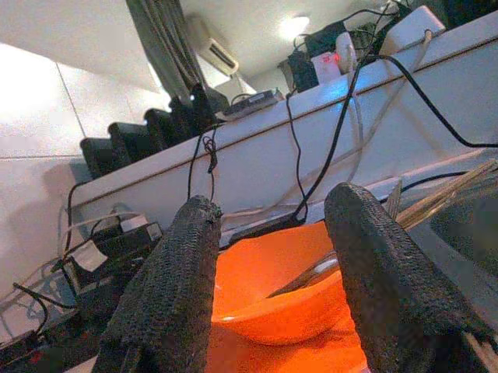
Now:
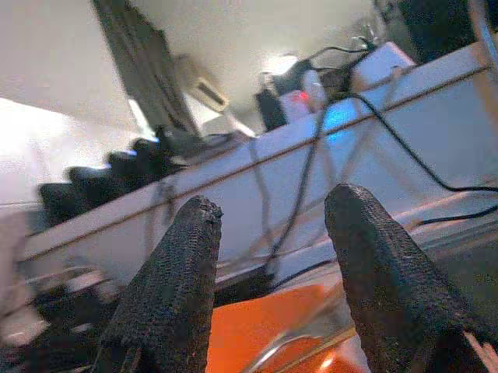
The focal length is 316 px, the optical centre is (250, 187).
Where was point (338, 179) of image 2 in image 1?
[367, 136]
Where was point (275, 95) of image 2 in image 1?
[306, 56]
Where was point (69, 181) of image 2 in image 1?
[109, 136]
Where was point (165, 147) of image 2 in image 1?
[201, 104]
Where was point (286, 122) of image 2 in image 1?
[319, 82]
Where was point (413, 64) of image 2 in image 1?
[444, 27]
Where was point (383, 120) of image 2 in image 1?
[412, 81]
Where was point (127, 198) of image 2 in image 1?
[169, 151]
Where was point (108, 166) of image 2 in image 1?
[145, 122]
